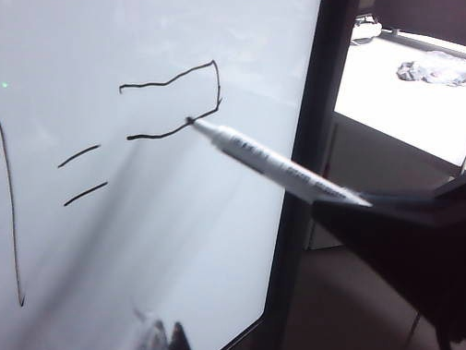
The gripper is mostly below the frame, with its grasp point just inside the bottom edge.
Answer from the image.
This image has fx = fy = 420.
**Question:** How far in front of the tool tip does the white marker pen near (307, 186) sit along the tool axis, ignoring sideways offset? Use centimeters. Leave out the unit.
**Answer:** 13.0

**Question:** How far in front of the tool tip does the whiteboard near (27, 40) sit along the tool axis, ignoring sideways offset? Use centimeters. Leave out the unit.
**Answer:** 13.9

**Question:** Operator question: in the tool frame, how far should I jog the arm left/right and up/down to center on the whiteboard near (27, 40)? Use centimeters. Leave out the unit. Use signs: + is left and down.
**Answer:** [7.7, -3.7]

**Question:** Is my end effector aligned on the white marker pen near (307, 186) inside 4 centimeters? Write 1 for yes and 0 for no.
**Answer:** 0

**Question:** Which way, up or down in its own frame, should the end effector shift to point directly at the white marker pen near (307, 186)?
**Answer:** down

